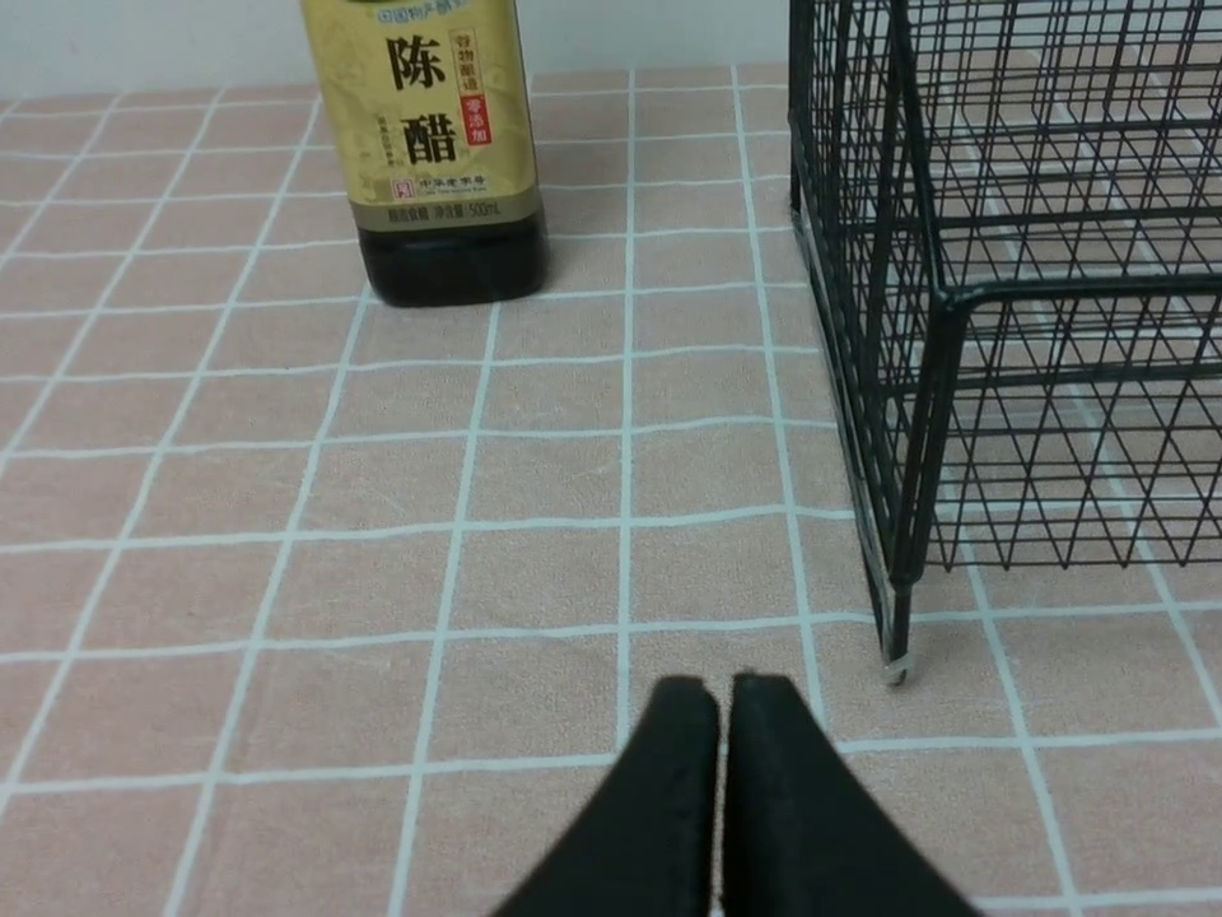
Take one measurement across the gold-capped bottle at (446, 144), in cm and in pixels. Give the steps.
Real size ≈ 5.8 cm
Opposite edges: (340, 159), (531, 133)
Apparent size = √((531 - 340)² + (159 - 133)²) = 193 px
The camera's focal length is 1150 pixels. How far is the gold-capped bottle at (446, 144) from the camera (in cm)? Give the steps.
Distance from the camera = focal length · real size / apparent size = 1150 · 5.8 / 193 = 34.6 cm
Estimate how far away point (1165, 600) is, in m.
0.285
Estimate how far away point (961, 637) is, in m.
0.275
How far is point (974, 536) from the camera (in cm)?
30.1
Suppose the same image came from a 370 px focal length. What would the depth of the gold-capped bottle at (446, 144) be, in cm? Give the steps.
Distance from the camera = focal length · real size / apparent size = 370 · 5.8 / 193 = 11.1 cm
